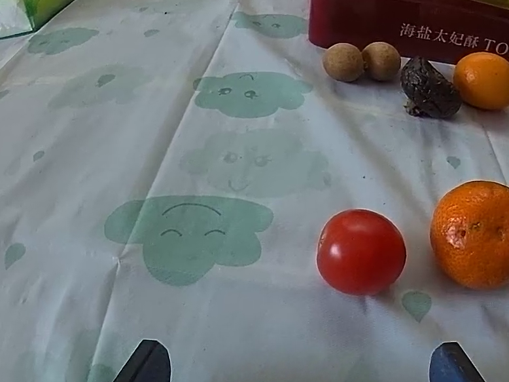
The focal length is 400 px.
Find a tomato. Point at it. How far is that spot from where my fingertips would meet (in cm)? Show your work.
Where the fingertips would meet: at (299, 342), depth ≈ 13.1 cm
Tomato: at (361, 251), depth ≈ 13.0 cm
Forward = object depth - fingertip depth = 13.0 - 13.1 = -0.1 cm
Right of the fingertips ≈ 2.0 cm
Down from the fingertips ≈ -3.0 cm
Straight-line distance = √(forward² + right² + down²) = √((-0.1)² + 2.0² + (-3.0)²) = 3.6 cm
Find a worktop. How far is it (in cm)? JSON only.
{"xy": [36, 187], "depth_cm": 17.0}
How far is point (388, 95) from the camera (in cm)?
22.1
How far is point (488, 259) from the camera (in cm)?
13.0
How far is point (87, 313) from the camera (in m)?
0.135
